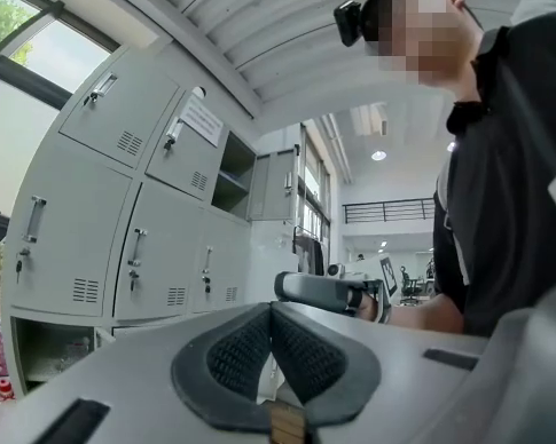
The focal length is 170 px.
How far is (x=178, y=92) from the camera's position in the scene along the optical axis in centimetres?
54.5

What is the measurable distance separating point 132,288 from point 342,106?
200.0cm

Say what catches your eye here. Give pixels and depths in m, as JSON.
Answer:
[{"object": "lockers", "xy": [133, 242], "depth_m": 0.411}]

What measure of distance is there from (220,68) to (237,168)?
3.522 feet

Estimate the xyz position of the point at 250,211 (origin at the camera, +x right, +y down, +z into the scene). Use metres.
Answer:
(-0.149, -0.059, 0.926)

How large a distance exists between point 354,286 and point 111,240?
58.6 centimetres

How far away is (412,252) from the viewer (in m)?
5.403

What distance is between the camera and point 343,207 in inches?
258.68

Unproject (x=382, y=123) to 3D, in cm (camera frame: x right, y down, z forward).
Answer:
(286.6, -270.1, 397.5)

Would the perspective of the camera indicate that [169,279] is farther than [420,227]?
No

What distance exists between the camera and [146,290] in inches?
17.08

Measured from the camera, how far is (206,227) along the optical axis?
677 mm

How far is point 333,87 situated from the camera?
1369 mm

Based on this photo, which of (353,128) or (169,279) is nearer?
(169,279)

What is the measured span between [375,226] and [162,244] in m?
6.764

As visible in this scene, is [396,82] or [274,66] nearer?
[396,82]

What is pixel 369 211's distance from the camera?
20.055 feet

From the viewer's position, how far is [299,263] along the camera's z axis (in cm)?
238.5
